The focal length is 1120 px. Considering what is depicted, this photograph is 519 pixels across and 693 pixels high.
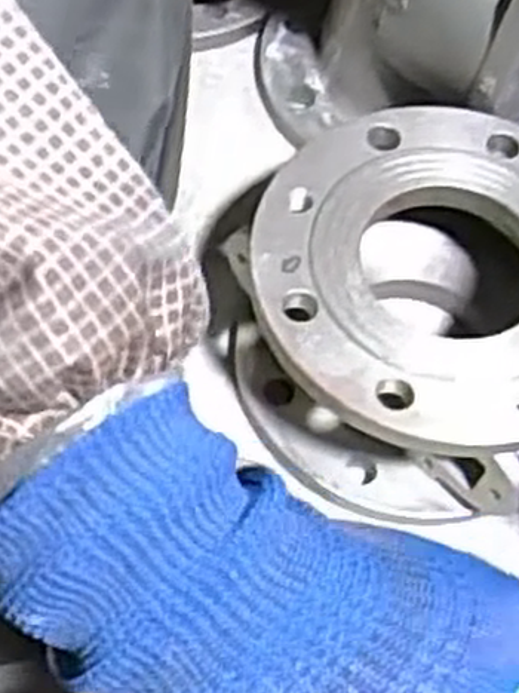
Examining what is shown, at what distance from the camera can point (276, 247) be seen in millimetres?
618

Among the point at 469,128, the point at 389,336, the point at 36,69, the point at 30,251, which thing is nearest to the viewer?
the point at 30,251

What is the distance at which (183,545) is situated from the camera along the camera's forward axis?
0.19m

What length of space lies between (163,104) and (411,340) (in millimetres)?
332

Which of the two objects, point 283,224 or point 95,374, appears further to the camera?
point 283,224

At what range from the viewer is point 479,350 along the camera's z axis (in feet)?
1.91

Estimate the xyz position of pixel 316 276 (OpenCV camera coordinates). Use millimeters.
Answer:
(30, -37, 606)

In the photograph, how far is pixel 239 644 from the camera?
0.617ft

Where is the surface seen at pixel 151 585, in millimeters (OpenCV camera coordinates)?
(-18, 41, 189)

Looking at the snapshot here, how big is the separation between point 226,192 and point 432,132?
157 mm

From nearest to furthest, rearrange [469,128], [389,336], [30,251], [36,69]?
[30,251], [36,69], [389,336], [469,128]

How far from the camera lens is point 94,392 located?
194mm

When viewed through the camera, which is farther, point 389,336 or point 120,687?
point 389,336

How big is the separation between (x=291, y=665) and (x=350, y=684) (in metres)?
0.01

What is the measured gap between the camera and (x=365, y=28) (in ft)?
2.43

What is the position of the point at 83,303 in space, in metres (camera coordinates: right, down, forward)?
(-0.028, -0.007, 0.181)

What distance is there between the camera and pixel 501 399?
0.57 metres

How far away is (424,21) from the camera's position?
2.266ft

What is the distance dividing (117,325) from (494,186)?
48.0 cm

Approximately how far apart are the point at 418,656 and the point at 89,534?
0.202 feet

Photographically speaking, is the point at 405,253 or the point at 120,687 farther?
the point at 405,253

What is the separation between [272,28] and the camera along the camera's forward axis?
0.81 m

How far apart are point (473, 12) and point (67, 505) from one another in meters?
0.54
